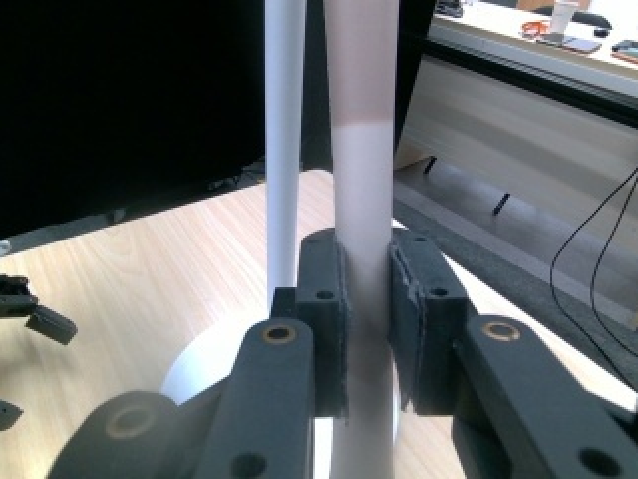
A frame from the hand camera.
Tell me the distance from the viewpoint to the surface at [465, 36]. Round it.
148 cm
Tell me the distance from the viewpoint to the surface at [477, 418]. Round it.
7 cm
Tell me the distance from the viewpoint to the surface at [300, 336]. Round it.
7 cm
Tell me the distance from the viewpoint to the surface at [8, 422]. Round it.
31 cm
